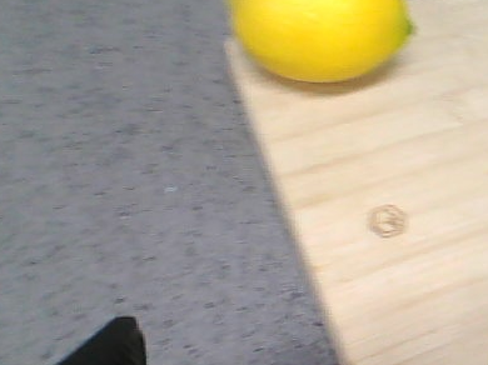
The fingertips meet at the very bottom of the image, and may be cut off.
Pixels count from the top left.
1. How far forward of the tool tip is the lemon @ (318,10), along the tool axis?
0.185 meters.
